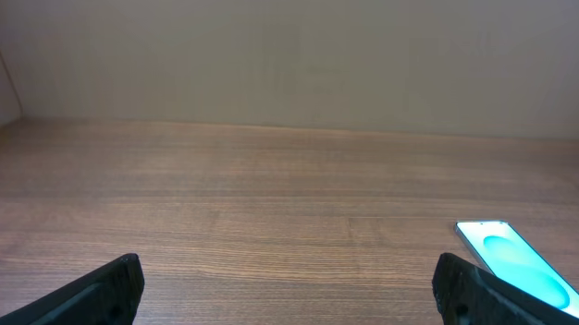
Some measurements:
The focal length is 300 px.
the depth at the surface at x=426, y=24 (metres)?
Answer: 0.534 metres.
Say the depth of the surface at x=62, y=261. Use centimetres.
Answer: 30.5 centimetres.
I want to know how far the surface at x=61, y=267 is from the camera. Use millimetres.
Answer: 298 millimetres.
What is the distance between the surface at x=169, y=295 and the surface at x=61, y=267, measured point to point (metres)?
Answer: 0.121 metres.
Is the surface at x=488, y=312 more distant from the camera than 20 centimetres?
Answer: Nope.
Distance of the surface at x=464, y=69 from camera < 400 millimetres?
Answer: Nope.
